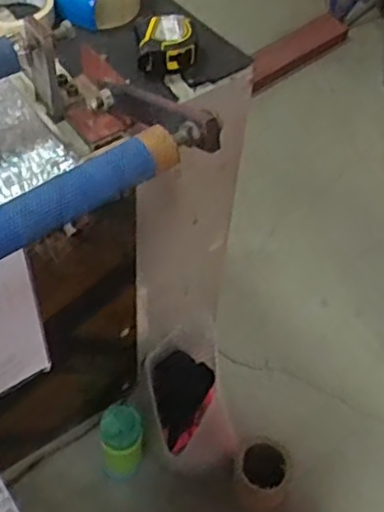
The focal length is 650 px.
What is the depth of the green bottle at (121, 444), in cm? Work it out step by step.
Edges: (120, 401), (120, 478)
Actual span ≈ 13.5 cm
Span in pixels = 478 − 401 = 77 px
Distance from the camera = focal length × actual span / span in pixels = 650 × 13.5 / 77 = 114.0 cm
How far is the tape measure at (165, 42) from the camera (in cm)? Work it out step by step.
Edges: (162, 14), (162, 78)
Actual span ≈ 7.2 cm
Span in pixels = 78 − 14 = 64 px
Distance from the camera = focal length × actual span / span in pixels = 650 × 7.2 / 64 = 73.1 cm
